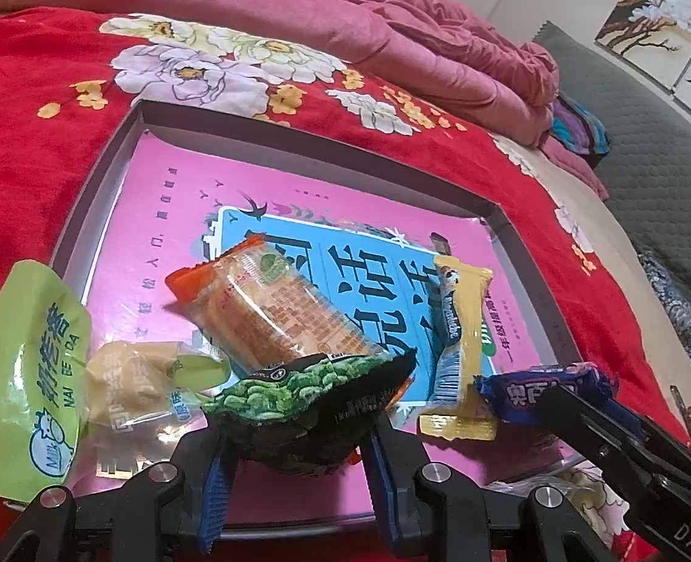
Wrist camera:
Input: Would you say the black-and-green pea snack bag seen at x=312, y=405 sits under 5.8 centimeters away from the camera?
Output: no
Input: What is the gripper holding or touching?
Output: A black and green snack packet
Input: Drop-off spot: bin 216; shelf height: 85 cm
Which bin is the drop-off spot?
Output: The drop-off spot is bin 216.
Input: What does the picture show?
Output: A gripper reaches over several packaged snacks in a shallow box on a red floral bedspread.
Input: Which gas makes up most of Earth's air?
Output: Nitrogen
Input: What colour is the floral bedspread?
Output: Mainly red
